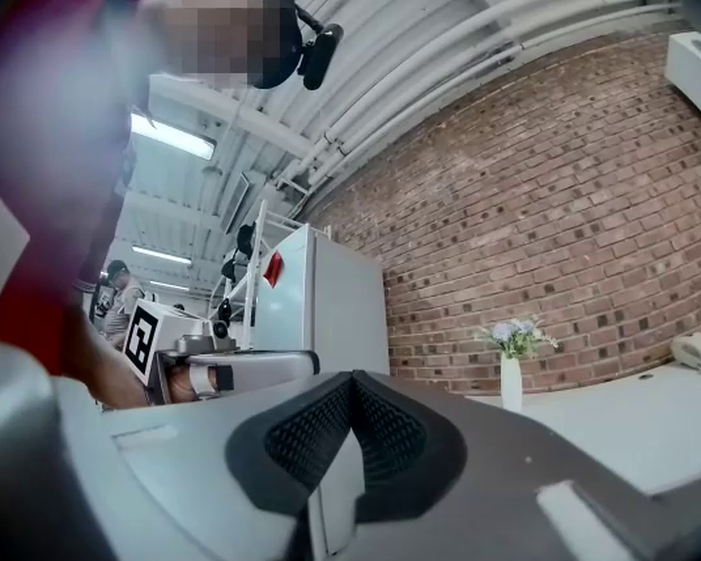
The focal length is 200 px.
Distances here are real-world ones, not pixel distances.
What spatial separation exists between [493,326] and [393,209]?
950 mm

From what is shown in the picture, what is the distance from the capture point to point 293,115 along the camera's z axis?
1494 millimetres

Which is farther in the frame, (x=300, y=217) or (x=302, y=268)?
(x=300, y=217)

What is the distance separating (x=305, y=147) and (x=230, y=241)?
2.795 m

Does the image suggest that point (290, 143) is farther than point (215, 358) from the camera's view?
Yes

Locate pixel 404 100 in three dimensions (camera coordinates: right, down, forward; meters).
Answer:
(0.364, -1.235, 1.044)

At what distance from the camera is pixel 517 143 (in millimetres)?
719

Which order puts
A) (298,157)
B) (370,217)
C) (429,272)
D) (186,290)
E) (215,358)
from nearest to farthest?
1. (215,358)
2. (429,272)
3. (370,217)
4. (298,157)
5. (186,290)

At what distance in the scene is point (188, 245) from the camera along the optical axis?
3602mm

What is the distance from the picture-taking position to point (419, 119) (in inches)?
48.71

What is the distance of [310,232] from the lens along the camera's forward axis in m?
0.824

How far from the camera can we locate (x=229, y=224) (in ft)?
8.355

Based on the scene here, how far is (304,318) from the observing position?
700 mm

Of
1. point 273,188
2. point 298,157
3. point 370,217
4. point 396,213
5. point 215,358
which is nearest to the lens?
point 215,358

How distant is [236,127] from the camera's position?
1531mm

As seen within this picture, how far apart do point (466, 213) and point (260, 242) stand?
49.67 inches

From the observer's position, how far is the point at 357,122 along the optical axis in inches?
53.88

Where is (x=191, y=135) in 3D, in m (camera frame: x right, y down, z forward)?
(-1.307, -1.185, 1.143)

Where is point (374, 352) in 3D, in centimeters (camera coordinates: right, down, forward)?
(12.0, 35.9, 94.8)

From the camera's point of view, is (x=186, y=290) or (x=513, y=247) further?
(x=186, y=290)

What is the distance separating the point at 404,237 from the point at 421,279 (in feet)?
0.982

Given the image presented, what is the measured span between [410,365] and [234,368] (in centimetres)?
102.0

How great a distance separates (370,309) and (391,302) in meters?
0.212
